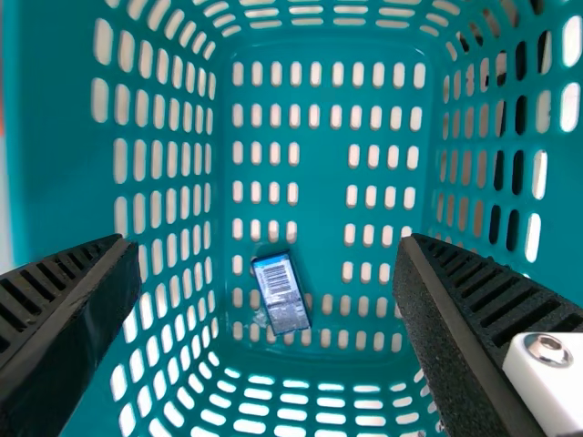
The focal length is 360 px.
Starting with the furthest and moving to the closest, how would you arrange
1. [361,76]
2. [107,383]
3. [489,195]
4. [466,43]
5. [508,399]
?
1. [361,76]
2. [466,43]
3. [489,195]
4. [107,383]
5. [508,399]

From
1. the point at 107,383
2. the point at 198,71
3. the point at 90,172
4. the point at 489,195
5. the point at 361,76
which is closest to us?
the point at 90,172

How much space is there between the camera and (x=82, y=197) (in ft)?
0.587

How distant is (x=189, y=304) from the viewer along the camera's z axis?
0.300m

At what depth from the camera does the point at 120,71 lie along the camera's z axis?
0.199m

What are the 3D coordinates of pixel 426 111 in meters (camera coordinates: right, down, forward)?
(0.121, -0.091, 0.317)

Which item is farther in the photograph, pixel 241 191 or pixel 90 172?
pixel 241 191

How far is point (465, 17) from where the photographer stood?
0.787ft

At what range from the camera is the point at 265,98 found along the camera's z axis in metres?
0.329

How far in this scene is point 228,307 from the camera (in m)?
0.369

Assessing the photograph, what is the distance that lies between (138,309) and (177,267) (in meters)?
0.051

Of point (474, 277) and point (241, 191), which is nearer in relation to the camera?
point (474, 277)

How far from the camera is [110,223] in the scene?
0.201 meters

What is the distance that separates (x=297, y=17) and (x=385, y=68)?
0.090 metres

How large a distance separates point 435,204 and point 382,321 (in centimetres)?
13.0

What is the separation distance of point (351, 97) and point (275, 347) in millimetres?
260

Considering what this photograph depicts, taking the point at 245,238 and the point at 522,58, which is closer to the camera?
the point at 522,58

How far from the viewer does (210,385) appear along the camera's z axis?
0.321 m

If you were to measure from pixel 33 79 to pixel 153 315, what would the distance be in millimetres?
165

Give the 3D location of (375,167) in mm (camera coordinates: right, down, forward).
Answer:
(78, -42, 330)

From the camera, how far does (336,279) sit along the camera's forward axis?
35.2cm

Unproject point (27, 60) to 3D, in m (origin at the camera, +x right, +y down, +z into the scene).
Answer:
(-0.108, -0.062, 0.144)

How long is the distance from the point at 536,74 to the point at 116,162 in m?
0.234
